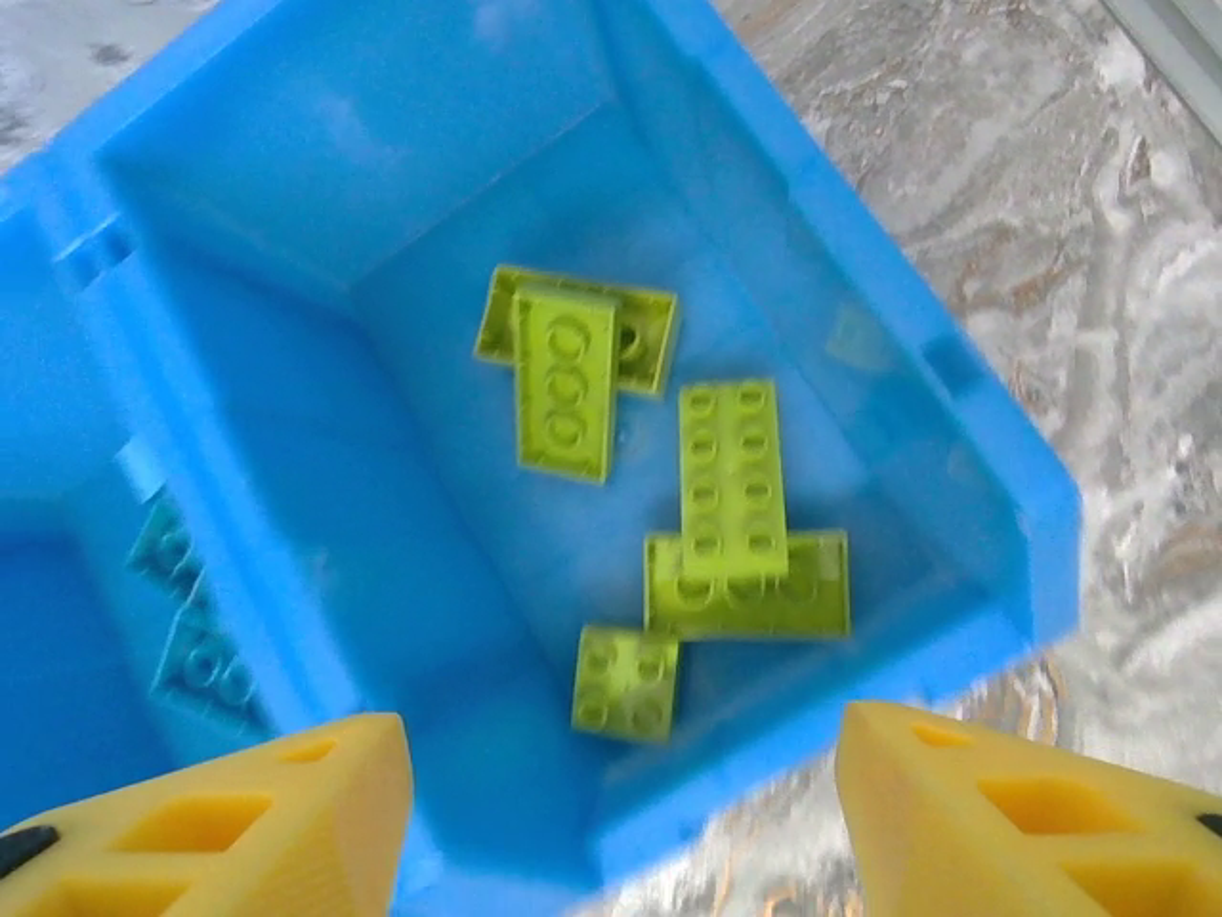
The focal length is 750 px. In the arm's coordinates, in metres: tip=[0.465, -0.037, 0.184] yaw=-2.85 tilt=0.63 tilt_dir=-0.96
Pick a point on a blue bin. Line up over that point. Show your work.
Blue bin: pixel (264, 234)
Spot straight below the gripper: (726, 636)
Gap right in the picture ≈ -0.137 m
Gap up in the picture ≈ 0.130 m
Picture right, in the arm's axes = (cos(yaw), sin(yaw)) = (cos(-2.85), sin(-2.85)) = (-0.958, -0.287)
Picture up, in the arm's axes = (-sin(yaw), cos(yaw)) = (0.287, -0.958)
Move = gap right × picture right + gap up × picture up = -0.137 × (-0.958, -0.287) + 0.130 × (0.287, -0.958) = (0.169, -0.085) m
Goal = tip + move = (0.465, -0.037) + (0.169, -0.085) = (0.634, -0.122) m
Length of the move = √(0.169² + (-0.085)²) = 0.189 m
Lined up to begin with (within 0.02 m)? 0.189 ≥ 0.02, so no
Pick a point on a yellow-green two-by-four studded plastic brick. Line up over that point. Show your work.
Yellow-green two-by-four studded plastic brick: pixel (732, 501)
Spot straight below the gripper: (726, 636)
Gap right in the picture ≈ 0.004 m
Gap up in the picture ≈ 0.042 m
Picture right, in the arm's axes = (cos(yaw), sin(yaw)) = (cos(-2.85), sin(-2.85)) = (-0.958, -0.287)
Picture up, in the arm's axes = (-sin(yaw), cos(yaw)) = (0.287, -0.958)
Move = gap right × picture right + gap up × picture up = 0.004 × (-0.958, -0.287) + 0.042 × (0.287, -0.958) = (0.008, -0.041) m
Goal = tip + move = (0.465, -0.037) + (0.008, -0.041) = (0.473, -0.078) m
Length of the move = √(0.008² + (-0.041)²) = 0.042 m
Lined up to begin with (within 0.02 m)? 0.042 ≥ 0.02, so no
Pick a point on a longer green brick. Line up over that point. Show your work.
Longer green brick: pixel (799, 606)
Spot straight below the gripper: (726, 636)
Gap right in the picture ≈ 0.023 m
Gap up in the picture ≈ 0.009 m
Picture right, in the arm's axes = (cos(yaw), sin(yaw)) = (cos(-2.85), sin(-2.85)) = (-0.958, -0.287)
Picture up, in the arm's axes = (-sin(yaw), cos(yaw)) = (0.287, -0.958)
Move = gap right × picture right + gap up × picture up = 0.023 × (-0.958, -0.287) + 0.009 × (0.287, -0.958) = (-0.019, -0.015) m
Goal = tip + move = (0.465, -0.037) + (-0.019, -0.015) = (0.446, -0.052) m
Length of the move = √((-0.019)² + (-0.015)²) = 0.024 m
Lined up to begin with (within 0.02 m)? 0.024 ≥ 0.02, so no
